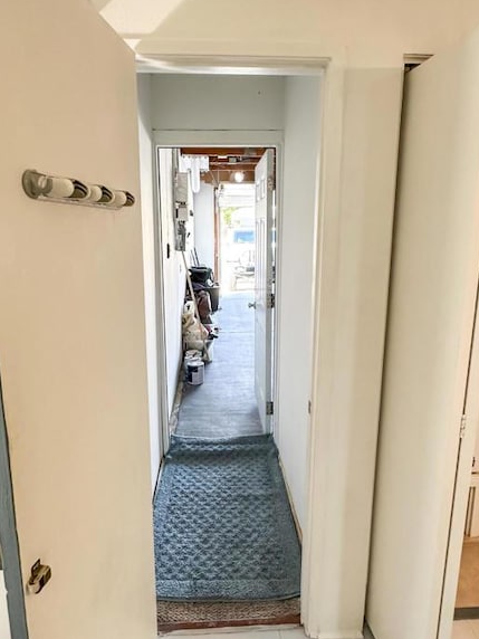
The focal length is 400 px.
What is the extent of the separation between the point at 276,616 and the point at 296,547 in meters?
0.37

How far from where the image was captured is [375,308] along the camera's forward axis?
1389mm

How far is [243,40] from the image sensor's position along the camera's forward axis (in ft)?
3.84

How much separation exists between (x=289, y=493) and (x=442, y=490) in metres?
1.39

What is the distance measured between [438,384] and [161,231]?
1.97 metres

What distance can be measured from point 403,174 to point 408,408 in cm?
75

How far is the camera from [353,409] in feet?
4.83

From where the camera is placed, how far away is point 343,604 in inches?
64.9

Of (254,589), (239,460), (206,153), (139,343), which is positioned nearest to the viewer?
(139,343)

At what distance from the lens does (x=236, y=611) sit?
1.78 meters

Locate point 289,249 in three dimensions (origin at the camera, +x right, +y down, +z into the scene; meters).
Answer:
(0.30, -0.42, 2.36)

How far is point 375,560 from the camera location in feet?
5.18

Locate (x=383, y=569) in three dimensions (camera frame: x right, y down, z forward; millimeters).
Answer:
(514, 886, 1519)

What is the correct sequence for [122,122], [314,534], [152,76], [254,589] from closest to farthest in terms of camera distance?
[122,122] < [314,534] < [254,589] < [152,76]

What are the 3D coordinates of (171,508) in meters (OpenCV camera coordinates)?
(-0.39, 1.06, 2.35)

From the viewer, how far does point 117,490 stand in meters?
1.15

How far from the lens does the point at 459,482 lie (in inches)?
45.9

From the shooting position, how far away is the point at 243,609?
1791 millimetres

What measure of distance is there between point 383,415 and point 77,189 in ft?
4.09

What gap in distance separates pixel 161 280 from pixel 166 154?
3.35 ft

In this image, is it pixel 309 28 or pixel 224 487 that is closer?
pixel 309 28

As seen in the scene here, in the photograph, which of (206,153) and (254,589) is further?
(206,153)

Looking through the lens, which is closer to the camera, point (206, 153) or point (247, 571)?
point (247, 571)
